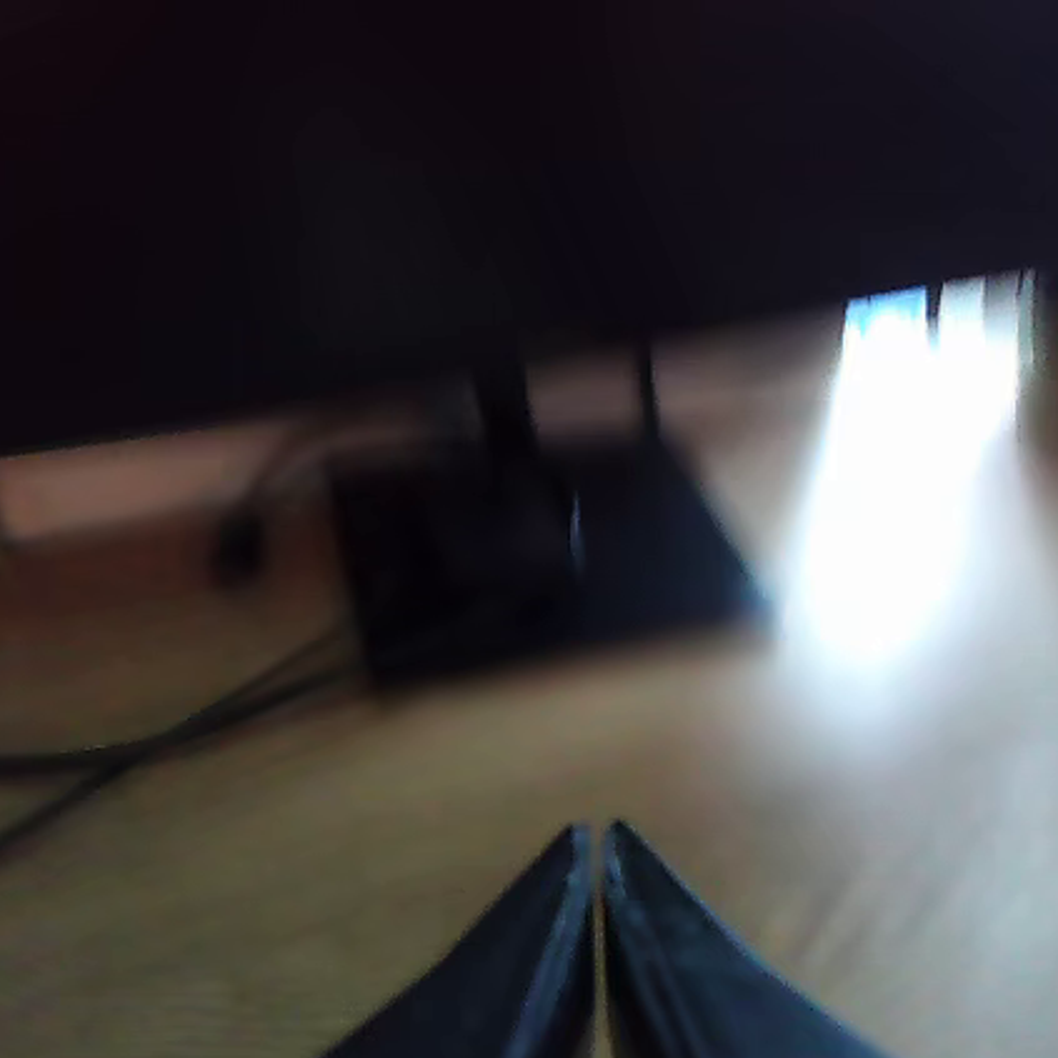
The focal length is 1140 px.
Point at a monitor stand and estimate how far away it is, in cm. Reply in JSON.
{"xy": [498, 551], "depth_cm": 45.2}
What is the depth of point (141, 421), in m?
0.45
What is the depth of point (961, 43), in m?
0.43
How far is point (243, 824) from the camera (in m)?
0.40
